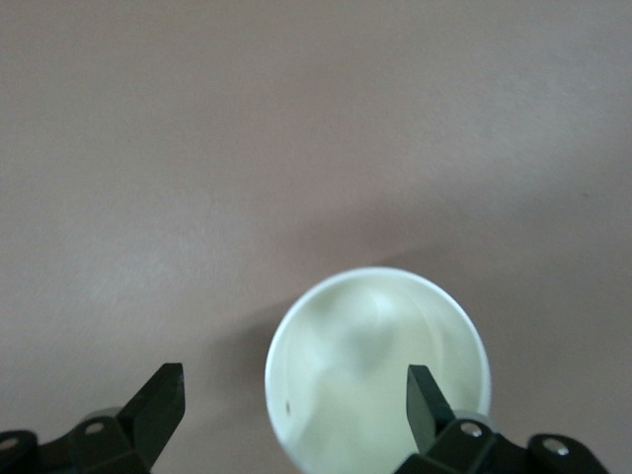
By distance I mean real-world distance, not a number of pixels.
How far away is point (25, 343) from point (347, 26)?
0.826 ft

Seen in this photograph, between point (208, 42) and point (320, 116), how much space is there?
7.5 cm

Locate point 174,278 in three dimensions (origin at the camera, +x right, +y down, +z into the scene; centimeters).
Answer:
(-8.0, 2.1, 21.1)

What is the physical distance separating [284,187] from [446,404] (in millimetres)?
138

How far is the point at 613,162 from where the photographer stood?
0.724 ft

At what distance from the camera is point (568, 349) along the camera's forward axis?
0.218 meters

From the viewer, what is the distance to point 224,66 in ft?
0.703

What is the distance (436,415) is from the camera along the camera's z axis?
4.56 inches

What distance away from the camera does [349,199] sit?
0.215 meters

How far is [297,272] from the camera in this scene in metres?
0.213

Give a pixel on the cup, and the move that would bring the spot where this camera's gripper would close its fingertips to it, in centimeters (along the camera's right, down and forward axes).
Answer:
[379, 365], offset (4.4, 0.6, 4.6)

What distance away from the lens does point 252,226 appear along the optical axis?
0.213 metres

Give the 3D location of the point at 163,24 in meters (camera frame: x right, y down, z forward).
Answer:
(-0.088, -0.122, 0.213)

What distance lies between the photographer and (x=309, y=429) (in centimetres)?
18.5

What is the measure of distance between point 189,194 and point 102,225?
51 mm
